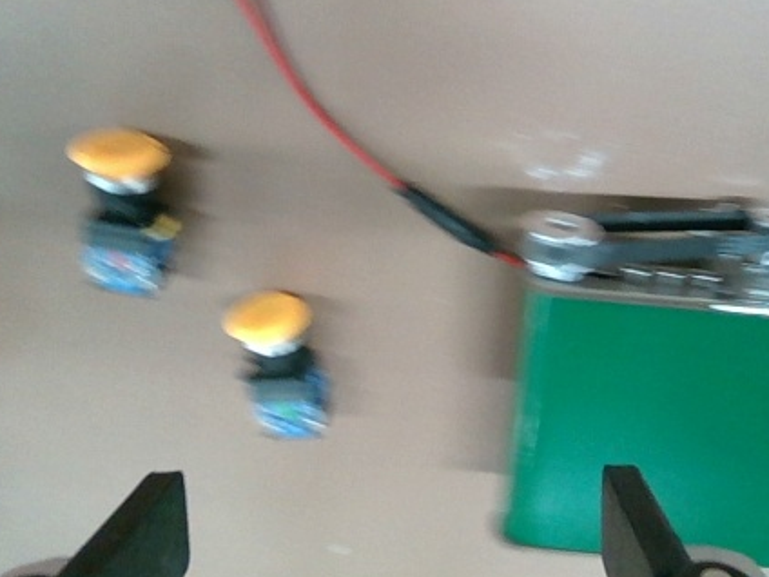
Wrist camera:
Splitting the image with a vertical line between the yellow button seen at x=265, y=320 and the yellow-capped button seen at x=116, y=155, is the yellow button seen at x=265, y=320 in the left or right part?
A: right
B: left
A
If the yellow button seen at x=265, y=320 and the yellow-capped button seen at x=116, y=155 were swept rightward together in the camera's view, which of the yellow-capped button seen at x=116, y=155 or the yellow button seen at x=265, y=320 would be at the back, liable to be bumped from behind?
A: the yellow button
B: the yellow-capped button
B
Reading the photo as a north-up map, which of the yellow-capped button seen at x=116, y=155 or the yellow button seen at x=265, y=320 would you reach first when walking in from its southern edge?
A: the yellow button
B: the yellow-capped button
A
